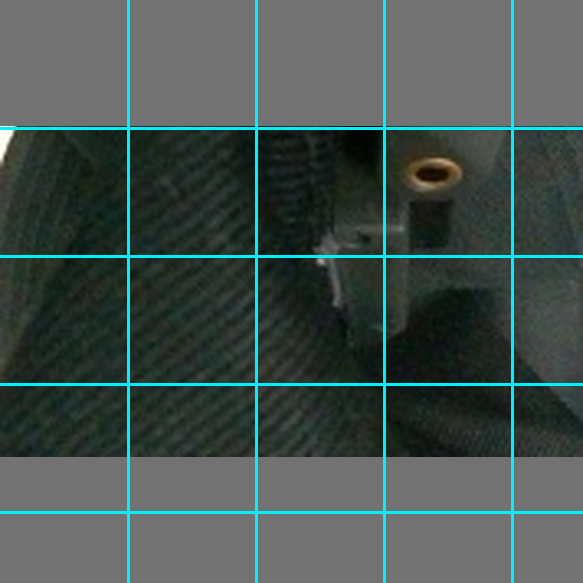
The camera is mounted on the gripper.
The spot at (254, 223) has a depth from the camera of 5.7 cm.
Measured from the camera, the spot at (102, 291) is 5.6 cm away.
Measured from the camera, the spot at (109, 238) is 5.7 cm away.
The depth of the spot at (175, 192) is 5.7 cm.
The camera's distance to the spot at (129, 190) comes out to 5.8 cm.
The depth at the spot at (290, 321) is 5.7 cm.
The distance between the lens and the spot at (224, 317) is 5.5 cm.
